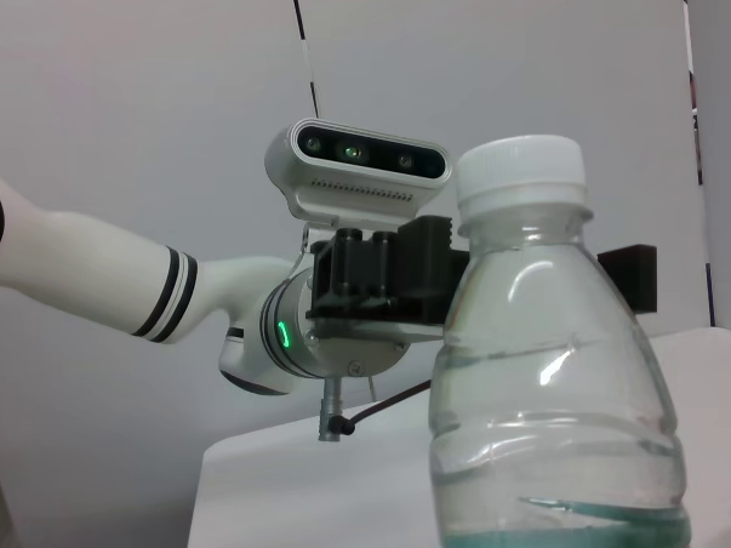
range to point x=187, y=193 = 75.2 centimeters.
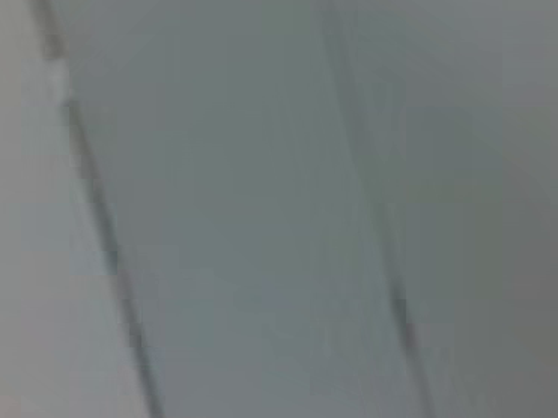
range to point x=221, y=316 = 79.3 centimeters.
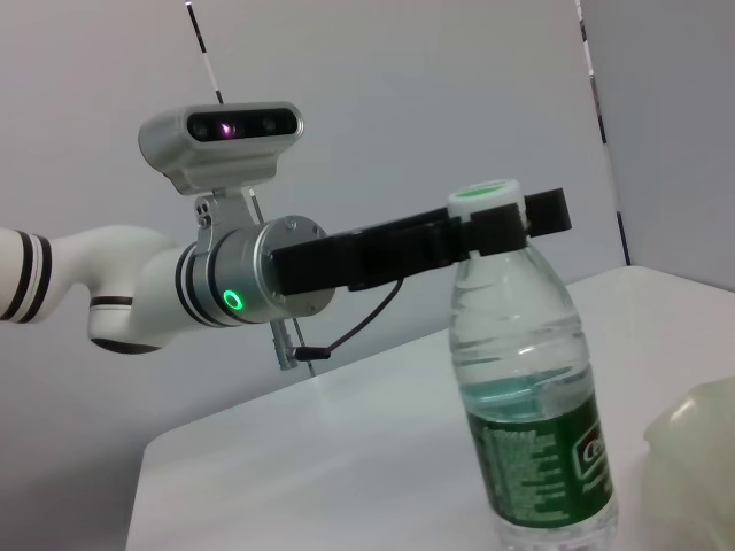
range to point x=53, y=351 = 71.7 centimeters.
